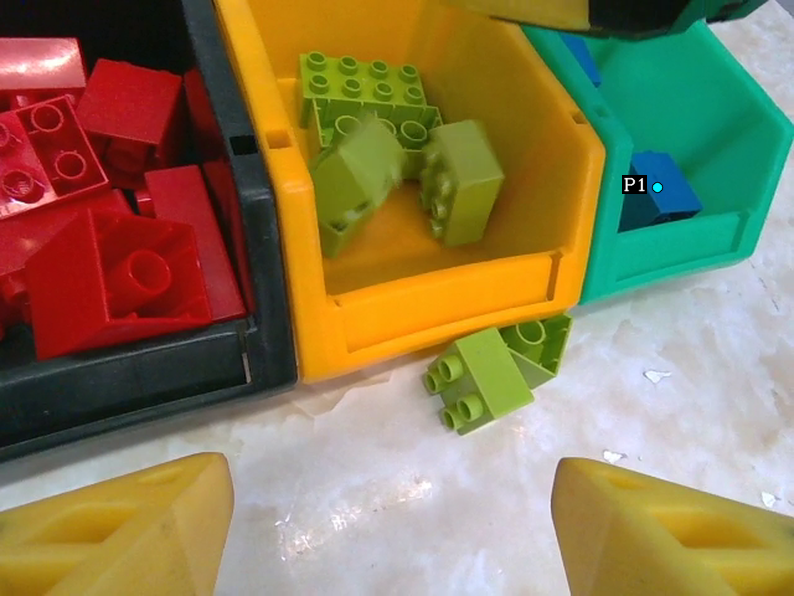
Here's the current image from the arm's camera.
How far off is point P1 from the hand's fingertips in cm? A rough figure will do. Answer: 23
